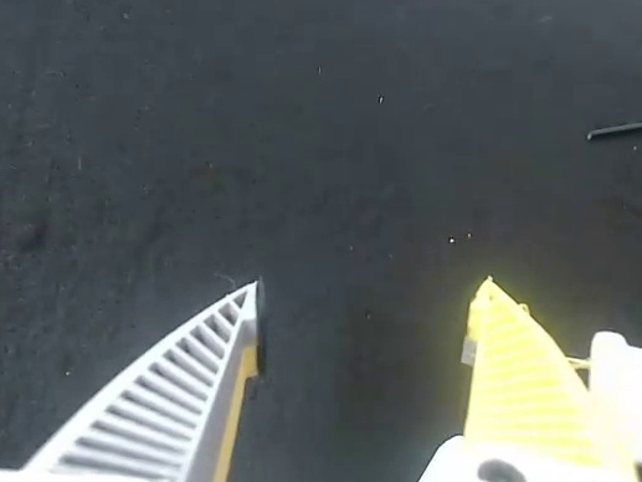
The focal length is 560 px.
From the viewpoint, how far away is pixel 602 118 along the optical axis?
297mm

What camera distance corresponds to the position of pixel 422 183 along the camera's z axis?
264 mm

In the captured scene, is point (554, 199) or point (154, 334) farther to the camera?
point (554, 199)

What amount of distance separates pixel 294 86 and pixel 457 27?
0.111 metres

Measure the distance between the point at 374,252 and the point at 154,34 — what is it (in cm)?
17.5

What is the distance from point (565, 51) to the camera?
1.062 ft

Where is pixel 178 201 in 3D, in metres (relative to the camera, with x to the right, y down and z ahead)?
(-0.063, -0.017, 0.247)

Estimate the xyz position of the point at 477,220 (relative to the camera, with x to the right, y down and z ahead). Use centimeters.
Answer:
(7.1, -0.9, 25.6)

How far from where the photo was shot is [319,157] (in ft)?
0.878

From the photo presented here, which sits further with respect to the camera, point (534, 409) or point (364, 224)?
point (364, 224)

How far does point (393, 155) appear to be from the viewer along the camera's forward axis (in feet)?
0.892

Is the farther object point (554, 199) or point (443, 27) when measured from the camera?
point (443, 27)

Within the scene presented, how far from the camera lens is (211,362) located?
0.331 feet

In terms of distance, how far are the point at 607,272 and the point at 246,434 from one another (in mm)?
166

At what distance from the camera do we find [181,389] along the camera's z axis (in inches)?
3.76

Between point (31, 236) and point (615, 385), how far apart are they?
8.46 inches

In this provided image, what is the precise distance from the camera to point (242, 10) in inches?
12.67

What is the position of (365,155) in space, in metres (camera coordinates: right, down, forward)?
(0.022, -0.041, 0.270)

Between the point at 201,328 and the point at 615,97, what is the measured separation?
11.25 inches

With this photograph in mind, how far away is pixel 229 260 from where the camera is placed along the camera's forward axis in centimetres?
23.4

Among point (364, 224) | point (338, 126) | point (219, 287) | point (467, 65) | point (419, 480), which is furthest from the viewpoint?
point (467, 65)

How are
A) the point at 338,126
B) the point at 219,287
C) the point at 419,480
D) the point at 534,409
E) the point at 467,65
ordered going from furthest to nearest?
the point at 467,65 → the point at 338,126 → the point at 219,287 → the point at 419,480 → the point at 534,409

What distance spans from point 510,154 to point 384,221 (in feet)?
0.258
